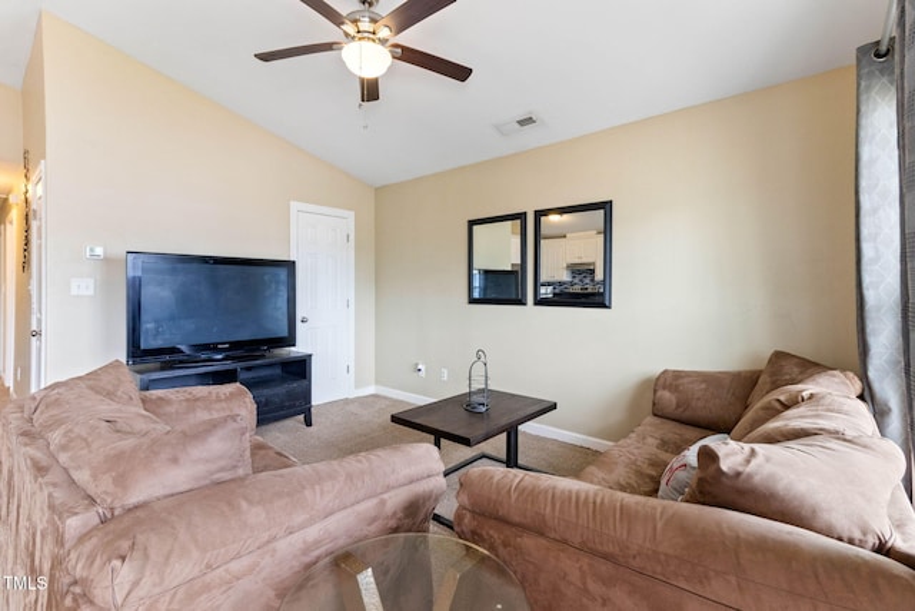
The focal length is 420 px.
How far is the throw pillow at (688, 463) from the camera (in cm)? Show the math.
Edge pixels: (716, 433), (663, 499)
Real size: about 27.3 cm
Apparent size = sqrt((716 - 663)^2 + (499 - 433)^2) = 85 px
Depth = focal length * real size / apparent size = 420 * 27.3 / 85 = 134.9 cm
